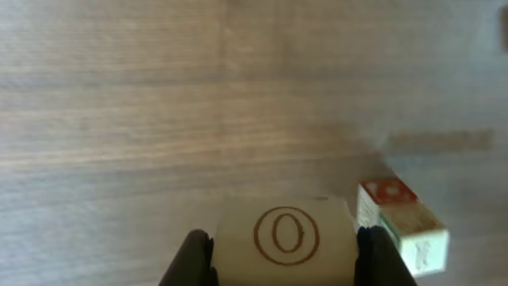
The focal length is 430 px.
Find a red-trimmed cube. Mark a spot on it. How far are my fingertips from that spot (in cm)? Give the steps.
Where the fingertips would meet: pixel (283, 253), depth ≈ 9.5 cm
Red-trimmed cube: pixel (389, 191), depth ≈ 27.9 cm
Ahead = object depth - fingertip depth = 27.9 - 9.5 = 18.4 cm
Right of the fingertips ≈ 6.7 cm
Down from the fingertips ≈ 2.5 cm
Straight-line distance = sqrt(ahead^2 + right^2 + down^2) = sqrt(18.4^2 + 6.7^2 + 2.5^2) = 19.7 cm
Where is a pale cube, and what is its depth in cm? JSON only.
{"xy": [286, 240], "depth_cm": 8.6}
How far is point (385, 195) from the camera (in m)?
0.27
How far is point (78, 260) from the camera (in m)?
0.26
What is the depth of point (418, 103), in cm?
28.0
